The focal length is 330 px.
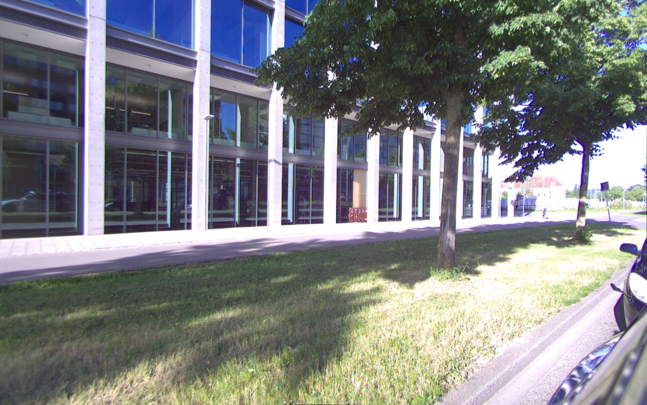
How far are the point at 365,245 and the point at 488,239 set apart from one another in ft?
16.5

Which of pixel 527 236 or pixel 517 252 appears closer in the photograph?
pixel 517 252

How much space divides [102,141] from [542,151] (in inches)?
744

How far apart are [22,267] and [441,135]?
2565cm

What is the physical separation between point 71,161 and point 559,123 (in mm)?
18114

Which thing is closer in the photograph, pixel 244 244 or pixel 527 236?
pixel 244 244

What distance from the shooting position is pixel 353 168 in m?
22.6

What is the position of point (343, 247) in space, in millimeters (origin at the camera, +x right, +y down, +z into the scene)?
(760, 1483, 10642)

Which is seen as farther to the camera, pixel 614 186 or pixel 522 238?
pixel 614 186

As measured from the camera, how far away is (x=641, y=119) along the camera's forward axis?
44.0 feet

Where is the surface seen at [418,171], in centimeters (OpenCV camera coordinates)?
(814, -213, 2739)

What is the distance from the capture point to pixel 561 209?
48441 mm

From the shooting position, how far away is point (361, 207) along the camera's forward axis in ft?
74.6

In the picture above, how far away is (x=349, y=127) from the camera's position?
8.85m

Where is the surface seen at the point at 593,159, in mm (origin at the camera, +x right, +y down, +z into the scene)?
(10550, -1440, 12869)

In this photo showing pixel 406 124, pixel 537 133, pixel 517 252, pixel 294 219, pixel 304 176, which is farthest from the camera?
pixel 304 176

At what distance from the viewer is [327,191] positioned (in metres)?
18.9

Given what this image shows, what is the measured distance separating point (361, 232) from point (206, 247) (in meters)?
6.97

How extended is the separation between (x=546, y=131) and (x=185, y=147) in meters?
14.8

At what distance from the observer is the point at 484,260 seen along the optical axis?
8.22m

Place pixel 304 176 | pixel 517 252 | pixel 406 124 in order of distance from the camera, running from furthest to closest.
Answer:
pixel 304 176
pixel 517 252
pixel 406 124

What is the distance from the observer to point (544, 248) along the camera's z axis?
1035 centimetres

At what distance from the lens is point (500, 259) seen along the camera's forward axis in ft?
26.8
